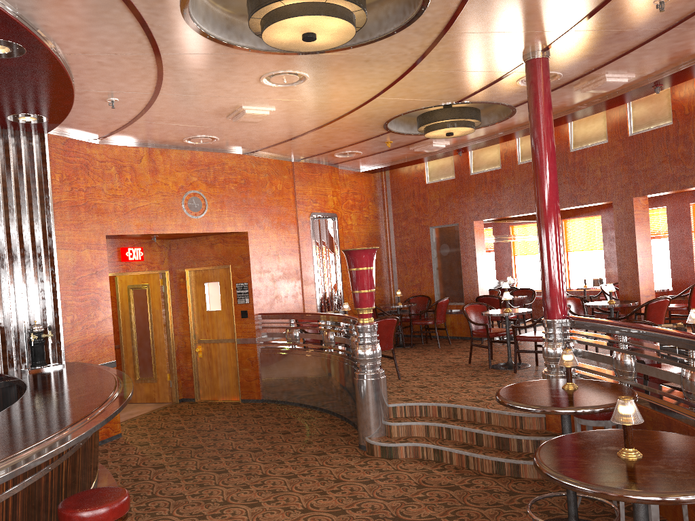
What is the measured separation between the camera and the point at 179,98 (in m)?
5.86

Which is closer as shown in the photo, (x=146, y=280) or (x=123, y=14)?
(x=123, y=14)

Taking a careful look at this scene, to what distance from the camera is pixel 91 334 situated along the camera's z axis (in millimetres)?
6963

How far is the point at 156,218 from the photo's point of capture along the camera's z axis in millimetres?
7698

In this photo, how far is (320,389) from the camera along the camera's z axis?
7789 millimetres

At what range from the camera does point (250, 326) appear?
8.61 m

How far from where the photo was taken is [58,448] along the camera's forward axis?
3.18 m

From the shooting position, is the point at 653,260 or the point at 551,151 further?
the point at 653,260

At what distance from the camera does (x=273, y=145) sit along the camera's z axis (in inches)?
329

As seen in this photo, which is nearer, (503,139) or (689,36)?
(689,36)

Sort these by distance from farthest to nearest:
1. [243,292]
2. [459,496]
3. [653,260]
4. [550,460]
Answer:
[653,260] → [243,292] → [459,496] → [550,460]

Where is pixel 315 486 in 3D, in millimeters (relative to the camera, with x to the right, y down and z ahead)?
(-270, 1860, 5152)

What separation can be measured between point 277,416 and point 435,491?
3308 mm

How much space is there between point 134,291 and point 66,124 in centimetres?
332

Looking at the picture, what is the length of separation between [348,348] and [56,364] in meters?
3.22

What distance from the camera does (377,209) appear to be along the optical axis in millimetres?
11476

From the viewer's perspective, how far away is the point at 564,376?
17.2ft

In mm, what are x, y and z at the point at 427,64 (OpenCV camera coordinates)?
(720, -1833, 5385)

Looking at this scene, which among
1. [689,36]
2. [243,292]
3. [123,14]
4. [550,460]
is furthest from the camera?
[243,292]

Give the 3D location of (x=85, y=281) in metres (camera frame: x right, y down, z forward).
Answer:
(-3.02, 0.15, 6.93)

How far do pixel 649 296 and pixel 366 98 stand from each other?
4.55m

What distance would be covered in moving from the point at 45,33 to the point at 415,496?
14.2 feet

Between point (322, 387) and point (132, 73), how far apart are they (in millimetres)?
4408
